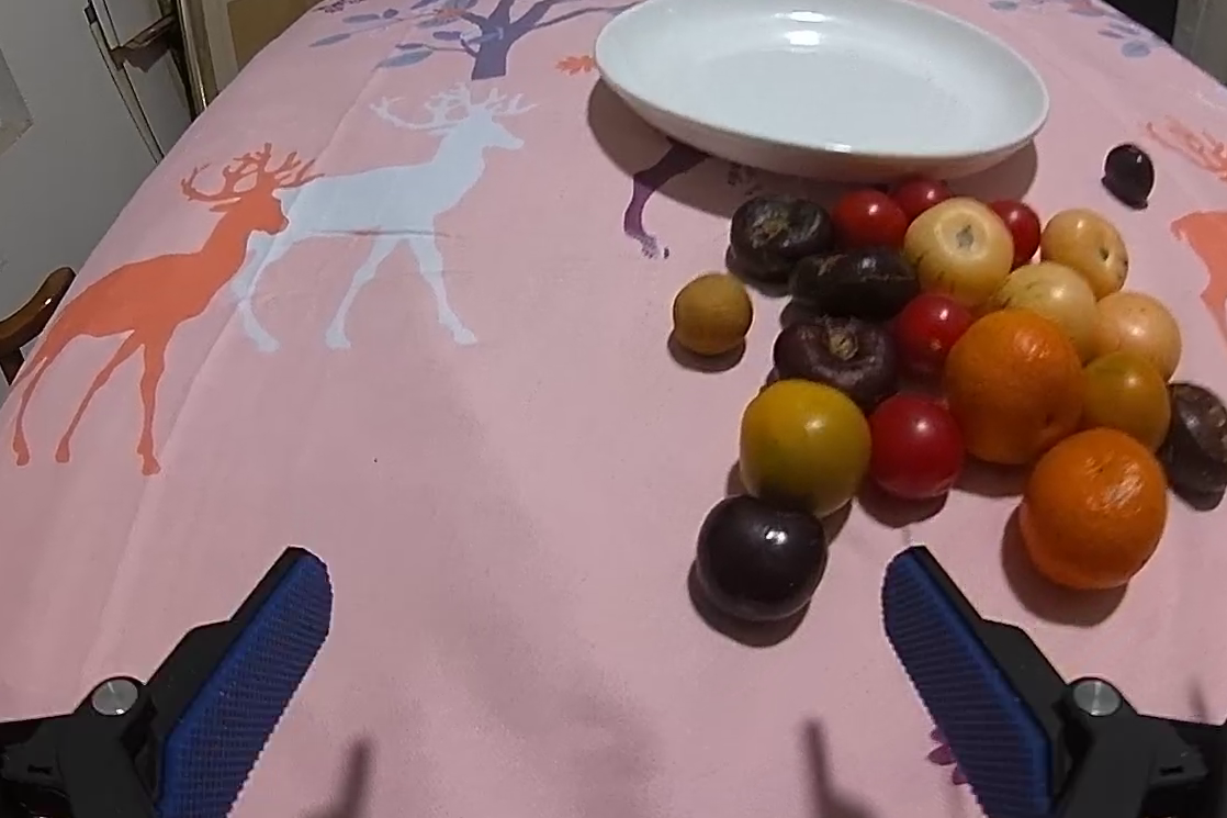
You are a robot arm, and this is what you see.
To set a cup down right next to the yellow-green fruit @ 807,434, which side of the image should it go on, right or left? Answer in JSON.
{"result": "right"}

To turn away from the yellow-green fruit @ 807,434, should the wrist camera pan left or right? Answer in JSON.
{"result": "left"}

